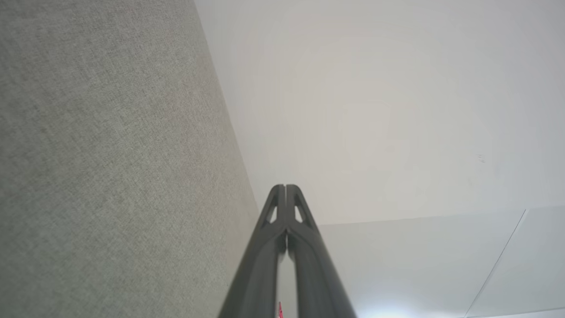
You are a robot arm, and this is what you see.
**Question:** What's the z-distance of the point at (333, 107) from the camera, in cm? No need to be exact. Write numbers in words.
**Answer:** sixty centimetres

**Question:** is the camera less than 10 centimetres away from the point at (163, 262)
**Answer:** no

**Question:** Tell me if the point at (367, 143) is beyond 30 centimetres from the camera.
**Answer:** yes

**Question:** What depth does the camera see the point at (167, 57) at, in cm? No need to be exact. Write numbers in words.
**Answer:** twenty-four centimetres

**Question:** What's the distance between the point at (446, 25) and the point at (167, 57), in cm? No need to be exact. Write numbers in words.
**Answer:** fifty-four centimetres

